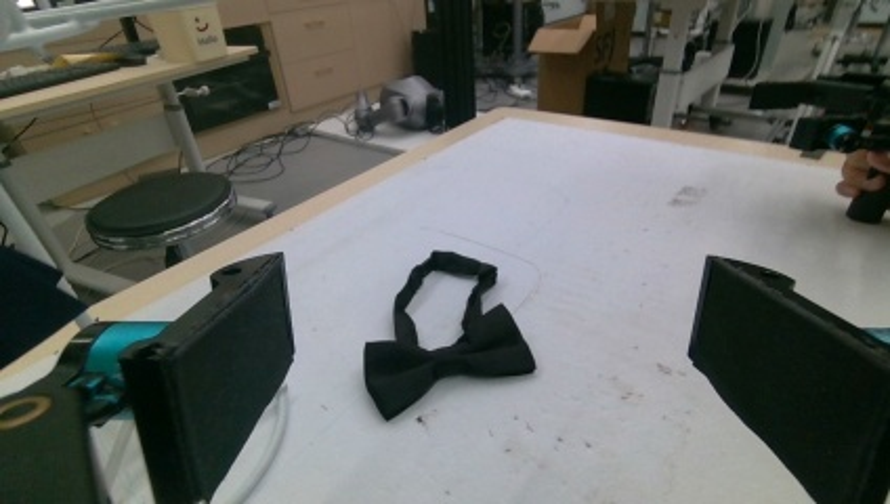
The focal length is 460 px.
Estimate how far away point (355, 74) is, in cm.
300.6
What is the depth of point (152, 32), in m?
1.72
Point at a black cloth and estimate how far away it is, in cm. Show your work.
Pixel: (490, 351)
Edges: (366, 350), (503, 305)
Span in pixels = √((503 - 366)² + (350 - 305)²) = 144 px
Real span ≈ 9.0 cm
Distance from the camera = focal length × real span / span in pixels = 460 × 9.0 / 144 = 28.8 cm
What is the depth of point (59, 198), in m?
2.02
